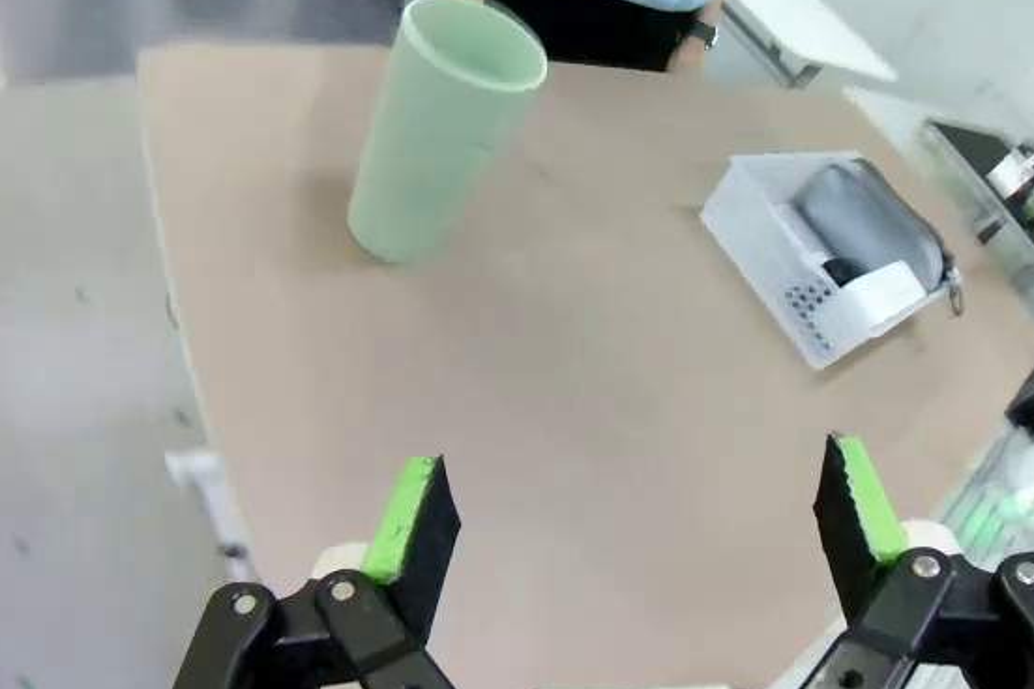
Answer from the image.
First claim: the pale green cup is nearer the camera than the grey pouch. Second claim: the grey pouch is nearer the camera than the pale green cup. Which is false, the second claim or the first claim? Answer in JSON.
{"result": "the second claim"}

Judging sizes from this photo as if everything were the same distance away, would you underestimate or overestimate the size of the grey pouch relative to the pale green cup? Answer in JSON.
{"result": "underestimate"}

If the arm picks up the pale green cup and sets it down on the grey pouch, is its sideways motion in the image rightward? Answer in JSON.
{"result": "yes"}

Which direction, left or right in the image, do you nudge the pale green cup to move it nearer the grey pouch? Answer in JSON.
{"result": "right"}

